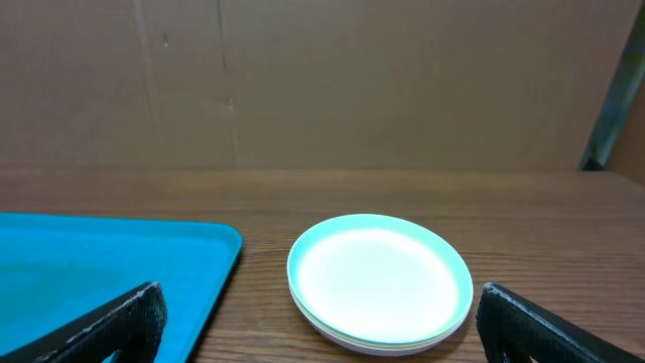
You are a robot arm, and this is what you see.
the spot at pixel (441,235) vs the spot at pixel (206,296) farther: The spot at pixel (441,235)
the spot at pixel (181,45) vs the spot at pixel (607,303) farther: The spot at pixel (181,45)
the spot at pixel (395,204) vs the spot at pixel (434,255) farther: The spot at pixel (395,204)
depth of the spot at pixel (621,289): 35 centimeters
